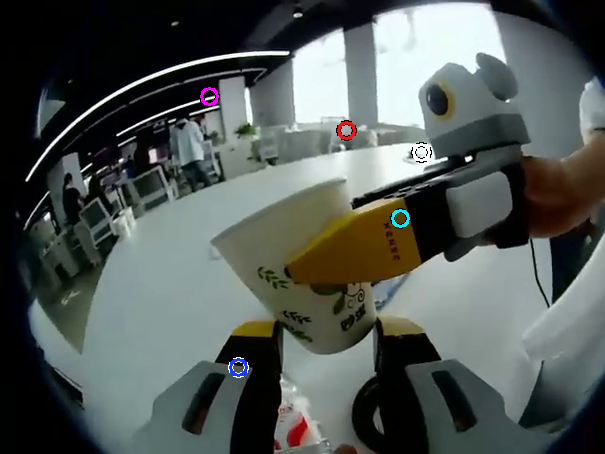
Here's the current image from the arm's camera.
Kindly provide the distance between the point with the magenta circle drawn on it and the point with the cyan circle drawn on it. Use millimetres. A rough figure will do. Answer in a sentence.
distance from the point with the magenta circle drawn on it to the point with the cyan circle drawn on it is roughly 6329 millimeters
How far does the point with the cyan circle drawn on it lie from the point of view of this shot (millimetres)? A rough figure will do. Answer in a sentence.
The z-distance from the camera to the point with the cyan circle drawn on it is 64 millimeters.
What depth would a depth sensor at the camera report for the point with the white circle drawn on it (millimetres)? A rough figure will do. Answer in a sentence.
The photo places the point with the white circle drawn on it at a depth of 1171 millimeters.
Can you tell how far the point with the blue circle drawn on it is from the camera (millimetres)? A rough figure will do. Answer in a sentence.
The range from the camera to the point with the blue circle drawn on it is 61 millimeters.
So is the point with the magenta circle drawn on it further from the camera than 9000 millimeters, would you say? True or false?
false
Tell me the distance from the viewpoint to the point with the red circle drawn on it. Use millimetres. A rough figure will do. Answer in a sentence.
From where the picture was taken, the point with the red circle drawn on it is about 2118 millimeters away.
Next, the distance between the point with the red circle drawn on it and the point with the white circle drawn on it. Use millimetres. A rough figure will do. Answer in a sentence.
The estimated distance from the point with the white circle drawn on it to the point with the red circle drawn on it is 1219 millimeters.
